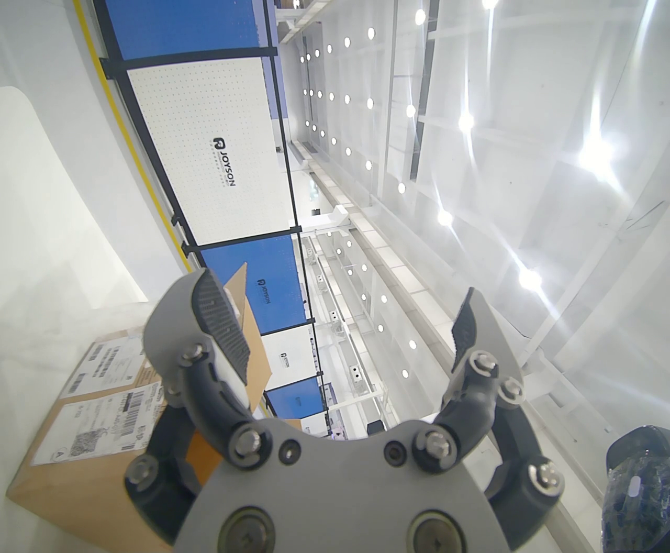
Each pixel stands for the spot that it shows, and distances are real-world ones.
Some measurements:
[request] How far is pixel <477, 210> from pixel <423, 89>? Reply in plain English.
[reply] From pixel <477, 210> to pixel <423, 89> it is 307.8 centimetres.
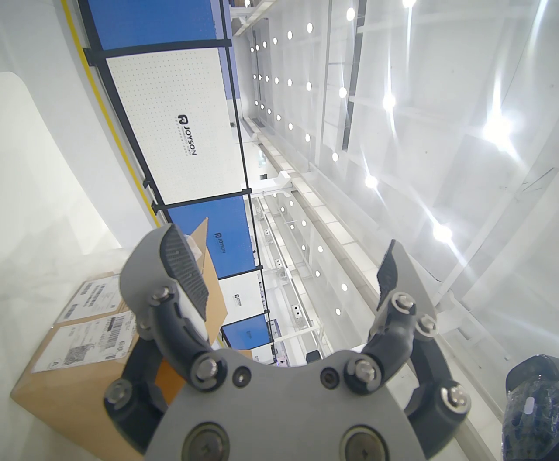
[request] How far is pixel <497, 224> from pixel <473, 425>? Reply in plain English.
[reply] From pixel <497, 224> to pixel <473, 425> it is 324.4 centimetres.
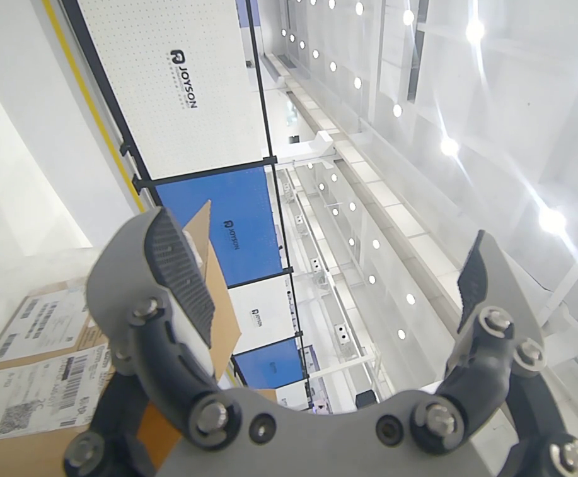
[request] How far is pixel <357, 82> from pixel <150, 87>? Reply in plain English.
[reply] From pixel <357, 82> to pixel <150, 87> it is 720.2 centimetres.
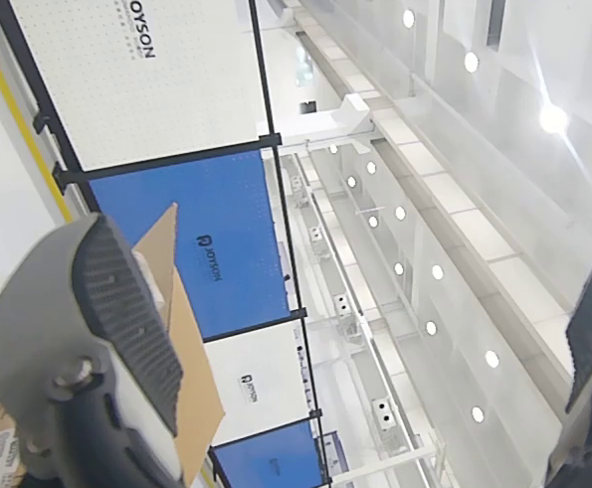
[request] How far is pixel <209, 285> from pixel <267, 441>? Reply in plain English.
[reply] From pixel <209, 285> to pixel <267, 441> it is 214.9 centimetres.
